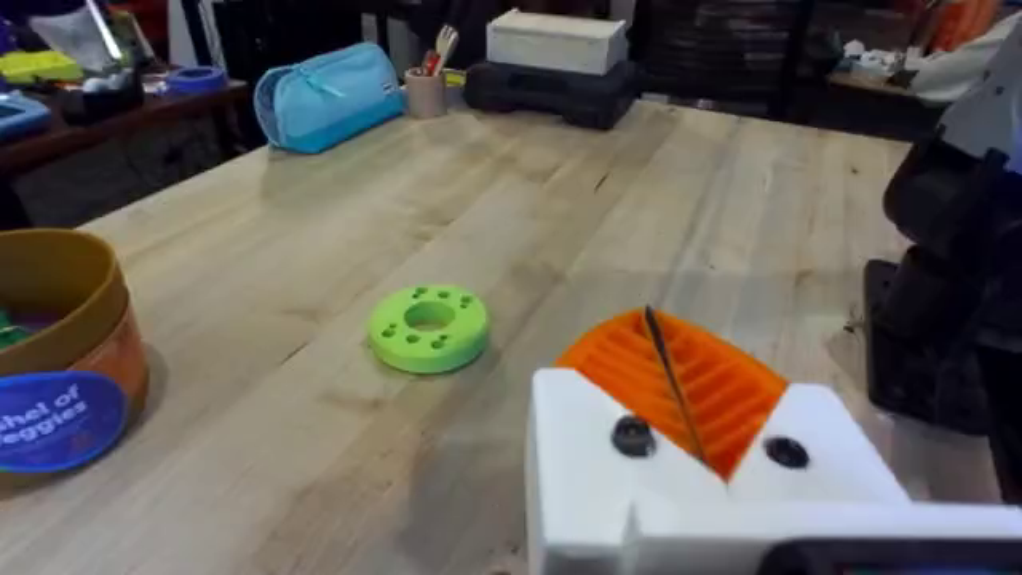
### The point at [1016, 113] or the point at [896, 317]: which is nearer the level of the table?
the point at [896, 317]

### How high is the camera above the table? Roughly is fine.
11 inches

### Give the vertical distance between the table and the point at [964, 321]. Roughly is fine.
2 inches

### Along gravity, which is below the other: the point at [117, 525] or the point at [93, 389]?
the point at [117, 525]

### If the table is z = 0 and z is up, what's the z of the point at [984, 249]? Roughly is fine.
4 inches

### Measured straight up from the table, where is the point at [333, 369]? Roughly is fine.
0 inches

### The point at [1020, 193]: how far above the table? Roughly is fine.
6 inches

